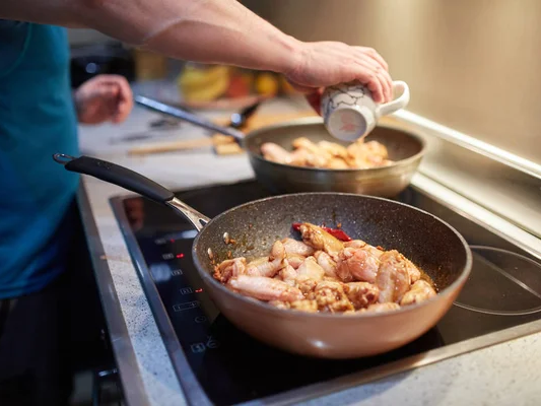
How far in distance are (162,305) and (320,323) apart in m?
0.29

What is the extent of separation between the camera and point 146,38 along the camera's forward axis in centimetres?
79

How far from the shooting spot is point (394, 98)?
102cm

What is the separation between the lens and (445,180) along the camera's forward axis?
125 centimetres

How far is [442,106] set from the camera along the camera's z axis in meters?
1.22

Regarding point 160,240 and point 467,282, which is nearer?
point 467,282

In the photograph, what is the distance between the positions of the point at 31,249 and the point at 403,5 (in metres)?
0.99

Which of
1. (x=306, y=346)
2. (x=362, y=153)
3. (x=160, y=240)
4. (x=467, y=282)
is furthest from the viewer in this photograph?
(x=362, y=153)

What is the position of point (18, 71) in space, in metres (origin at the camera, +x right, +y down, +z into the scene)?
(-0.51, -0.27, 1.11)

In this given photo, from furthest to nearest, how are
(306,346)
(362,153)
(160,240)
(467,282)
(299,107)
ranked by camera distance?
(299,107)
(362,153)
(160,240)
(467,282)
(306,346)

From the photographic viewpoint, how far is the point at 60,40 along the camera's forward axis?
1223 mm

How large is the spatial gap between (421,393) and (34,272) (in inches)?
34.8

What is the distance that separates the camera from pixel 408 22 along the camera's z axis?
124 centimetres

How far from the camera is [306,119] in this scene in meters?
1.35

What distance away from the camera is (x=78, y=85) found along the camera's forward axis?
6.23ft

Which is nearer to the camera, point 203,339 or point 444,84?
point 203,339

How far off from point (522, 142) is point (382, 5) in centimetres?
49

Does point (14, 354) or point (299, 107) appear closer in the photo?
point (14, 354)

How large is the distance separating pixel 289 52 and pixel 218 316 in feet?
1.43

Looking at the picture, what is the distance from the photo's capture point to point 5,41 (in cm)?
104

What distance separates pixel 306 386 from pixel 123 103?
103 centimetres

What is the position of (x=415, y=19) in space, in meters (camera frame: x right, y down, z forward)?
(0.33, -0.42, 1.22)

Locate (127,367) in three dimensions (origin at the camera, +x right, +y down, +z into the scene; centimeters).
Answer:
(-17, 20, 65)
